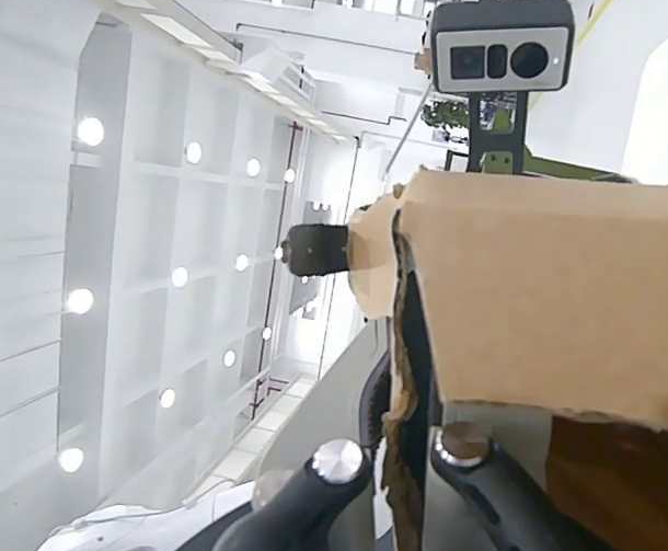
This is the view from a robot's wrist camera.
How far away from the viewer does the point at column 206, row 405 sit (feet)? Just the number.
20.8
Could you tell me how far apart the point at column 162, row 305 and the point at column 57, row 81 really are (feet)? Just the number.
7.0
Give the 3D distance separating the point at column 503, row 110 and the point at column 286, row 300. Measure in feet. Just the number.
22.4
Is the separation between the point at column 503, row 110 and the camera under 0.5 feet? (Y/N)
N.
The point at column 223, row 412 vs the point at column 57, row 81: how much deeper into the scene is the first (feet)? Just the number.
6.6
